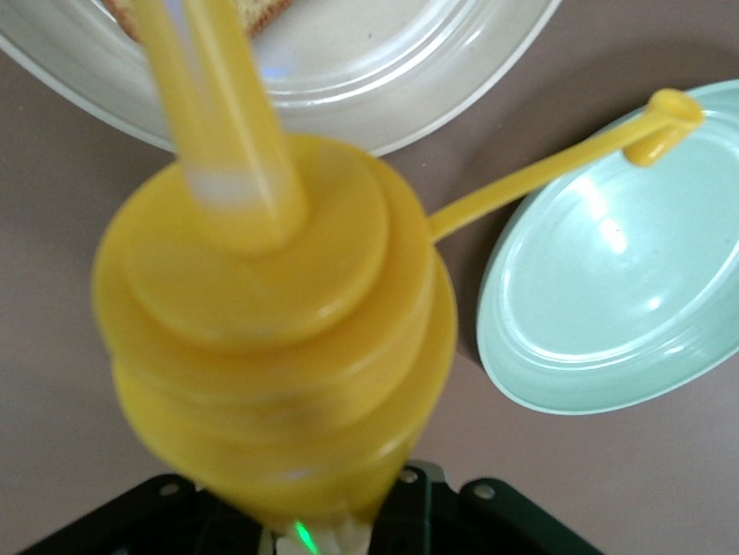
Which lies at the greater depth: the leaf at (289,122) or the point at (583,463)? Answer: Leaf not found.
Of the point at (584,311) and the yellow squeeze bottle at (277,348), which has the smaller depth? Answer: The yellow squeeze bottle at (277,348).
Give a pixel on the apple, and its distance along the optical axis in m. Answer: No apple in this image.
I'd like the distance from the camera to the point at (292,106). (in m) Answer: 0.163 meters.
